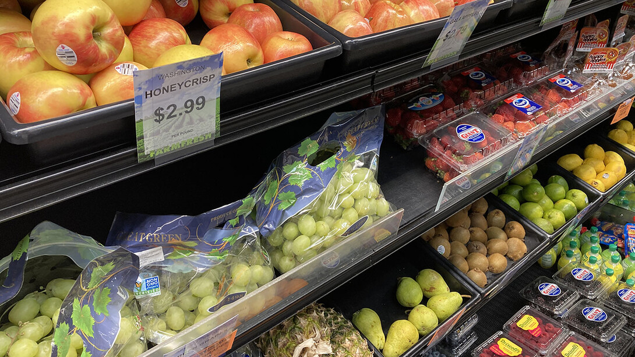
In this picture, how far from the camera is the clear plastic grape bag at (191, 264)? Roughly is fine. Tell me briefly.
Maybe 0.85m.
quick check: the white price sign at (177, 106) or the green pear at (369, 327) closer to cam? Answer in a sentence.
Pretty sure it's the white price sign.
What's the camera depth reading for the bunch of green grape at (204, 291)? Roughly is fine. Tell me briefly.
Roughly 0.85m from the viewpoint.
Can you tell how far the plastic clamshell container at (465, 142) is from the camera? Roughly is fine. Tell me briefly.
1.19m from the camera.
